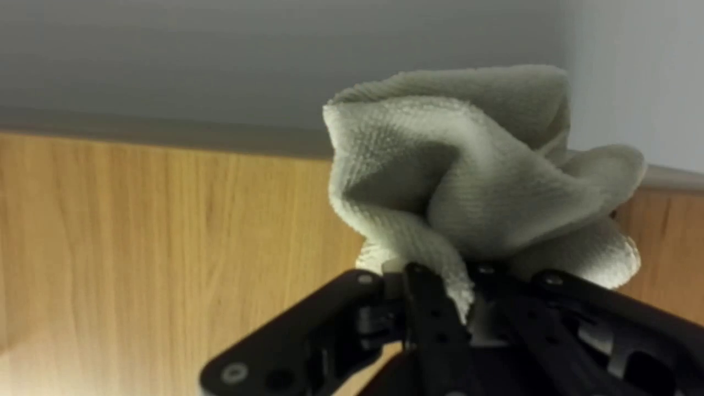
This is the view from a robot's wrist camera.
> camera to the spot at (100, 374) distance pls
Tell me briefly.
9.2 inches.
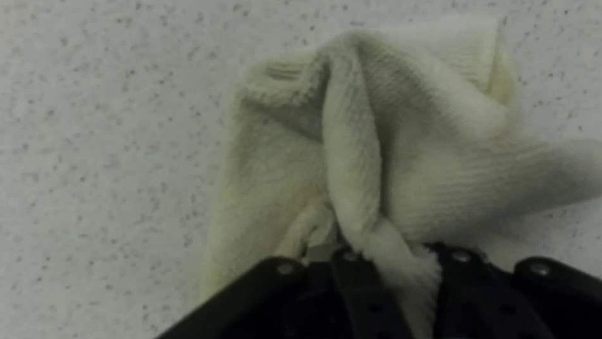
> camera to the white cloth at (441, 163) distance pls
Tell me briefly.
5.9 inches.
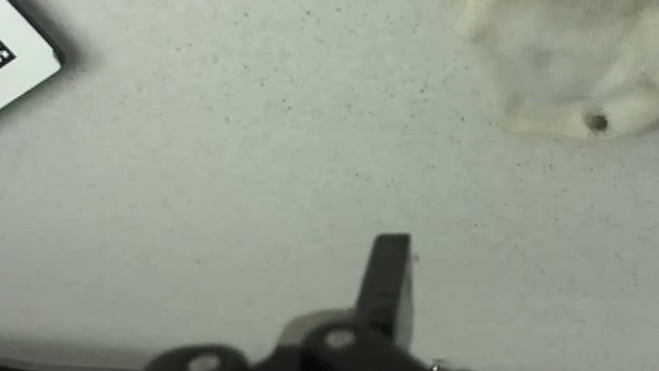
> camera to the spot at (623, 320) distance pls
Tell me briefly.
20.7 inches.
